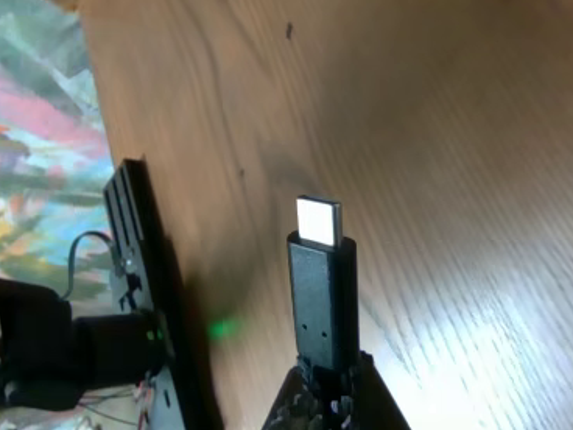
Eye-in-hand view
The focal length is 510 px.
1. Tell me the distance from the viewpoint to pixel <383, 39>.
Depth: 32.8 cm.
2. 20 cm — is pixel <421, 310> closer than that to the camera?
No.
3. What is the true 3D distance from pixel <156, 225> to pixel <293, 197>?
About 19.9 cm, straight-line.
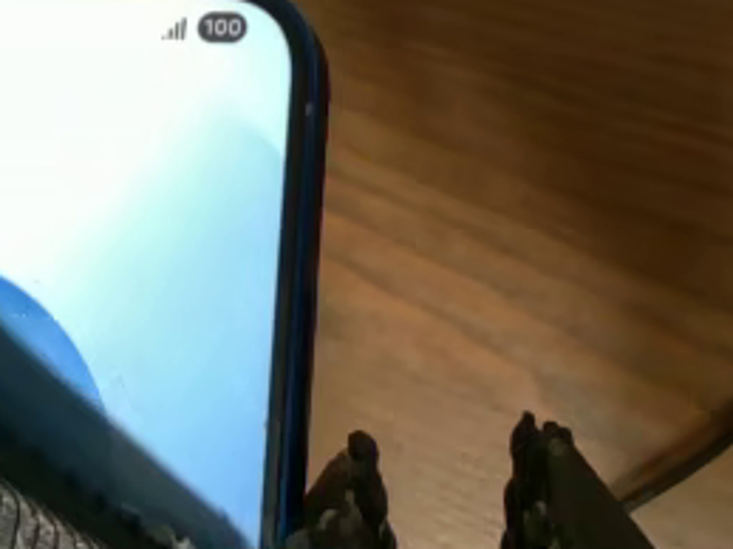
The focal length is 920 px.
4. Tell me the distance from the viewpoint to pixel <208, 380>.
Depth: 8.6 cm.
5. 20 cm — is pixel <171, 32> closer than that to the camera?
Yes.
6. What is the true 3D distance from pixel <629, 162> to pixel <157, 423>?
About 19.9 cm, straight-line.
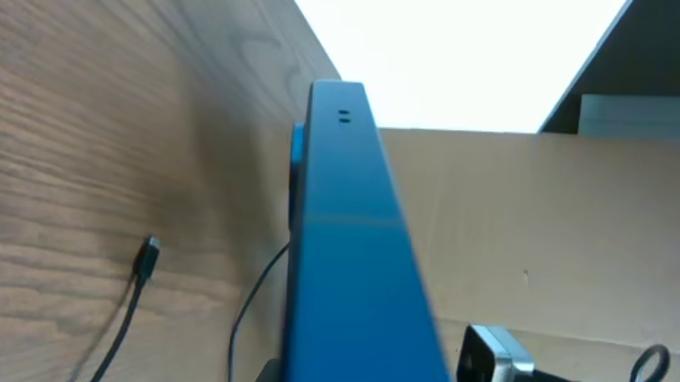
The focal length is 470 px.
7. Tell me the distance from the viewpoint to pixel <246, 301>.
Depth: 49.9 cm.
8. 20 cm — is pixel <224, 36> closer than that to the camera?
No.
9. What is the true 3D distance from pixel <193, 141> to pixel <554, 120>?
About 85.8 cm, straight-line.
